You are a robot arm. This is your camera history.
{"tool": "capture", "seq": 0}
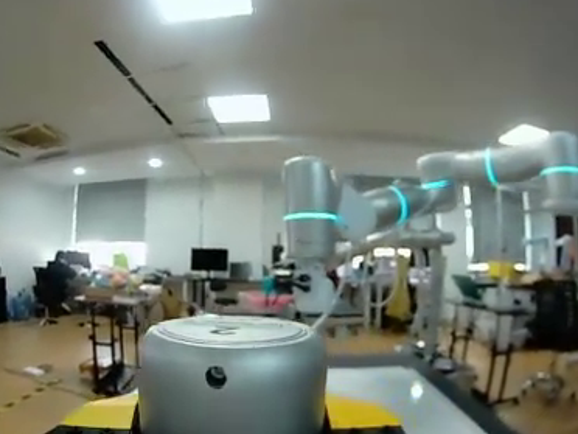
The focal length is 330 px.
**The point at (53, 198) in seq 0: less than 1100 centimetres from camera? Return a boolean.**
True

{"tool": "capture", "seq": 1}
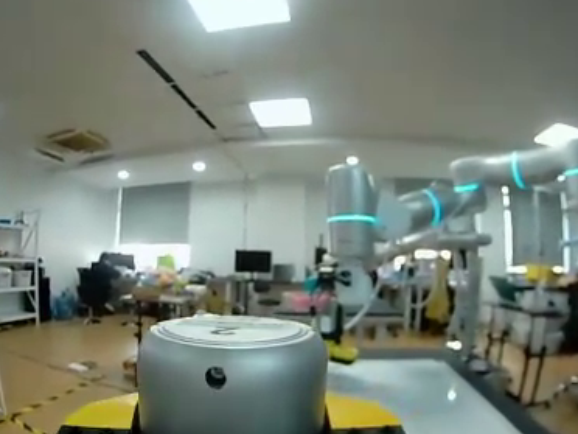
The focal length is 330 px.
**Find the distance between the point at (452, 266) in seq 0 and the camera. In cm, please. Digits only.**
490

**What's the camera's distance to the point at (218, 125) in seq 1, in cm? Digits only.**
379

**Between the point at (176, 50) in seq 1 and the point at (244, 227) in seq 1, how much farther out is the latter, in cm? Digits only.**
280

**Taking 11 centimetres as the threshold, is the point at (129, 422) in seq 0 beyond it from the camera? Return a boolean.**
False

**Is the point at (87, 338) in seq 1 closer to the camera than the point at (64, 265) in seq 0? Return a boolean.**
True

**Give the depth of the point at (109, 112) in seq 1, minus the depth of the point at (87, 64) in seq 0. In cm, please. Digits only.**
93

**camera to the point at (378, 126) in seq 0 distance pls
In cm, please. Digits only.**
387

